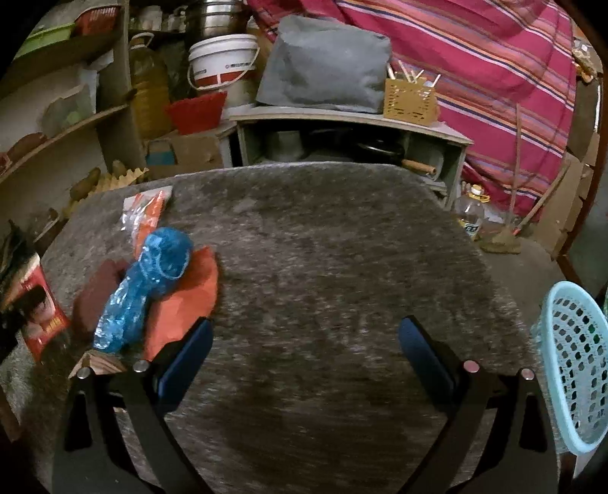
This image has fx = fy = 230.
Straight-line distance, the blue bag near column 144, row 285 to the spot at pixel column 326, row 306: 0.15 meters.
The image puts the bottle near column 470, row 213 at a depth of 0.85 meters.
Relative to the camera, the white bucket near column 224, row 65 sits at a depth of 0.65 meters.
